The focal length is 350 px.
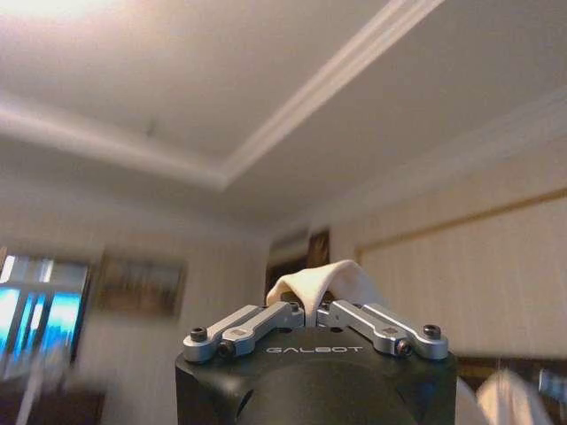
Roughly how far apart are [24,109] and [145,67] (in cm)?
103.4

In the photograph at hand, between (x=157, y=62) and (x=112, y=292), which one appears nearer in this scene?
(x=157, y=62)

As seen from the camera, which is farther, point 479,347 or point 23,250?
point 23,250

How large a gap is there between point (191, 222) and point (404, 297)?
2.403 metres

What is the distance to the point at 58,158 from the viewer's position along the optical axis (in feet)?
8.677

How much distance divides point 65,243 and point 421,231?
3.037 meters

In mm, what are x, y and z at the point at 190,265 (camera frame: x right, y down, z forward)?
(-1018, 515, 3725)

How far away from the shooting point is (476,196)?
2.146 m

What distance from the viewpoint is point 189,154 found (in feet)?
9.196

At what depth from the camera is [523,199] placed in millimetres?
1906

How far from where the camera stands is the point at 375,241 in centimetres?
278.4

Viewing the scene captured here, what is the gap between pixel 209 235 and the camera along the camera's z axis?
155.39 inches

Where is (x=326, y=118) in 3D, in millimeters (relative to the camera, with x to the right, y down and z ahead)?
(246, -595, 2104)

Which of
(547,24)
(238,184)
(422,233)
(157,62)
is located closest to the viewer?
(547,24)

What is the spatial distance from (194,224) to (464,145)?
2.764 m

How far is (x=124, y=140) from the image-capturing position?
260.2cm

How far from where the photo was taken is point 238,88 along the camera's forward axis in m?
2.057

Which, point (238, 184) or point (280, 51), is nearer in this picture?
point (280, 51)

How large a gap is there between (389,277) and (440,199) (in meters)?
0.671

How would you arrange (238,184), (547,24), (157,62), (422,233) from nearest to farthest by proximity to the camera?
(547,24), (157,62), (422,233), (238,184)

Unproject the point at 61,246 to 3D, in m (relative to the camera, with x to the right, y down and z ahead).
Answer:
(-2.018, 0.268, 3.123)

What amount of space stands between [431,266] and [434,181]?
0.585 meters

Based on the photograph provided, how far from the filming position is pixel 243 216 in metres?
3.771
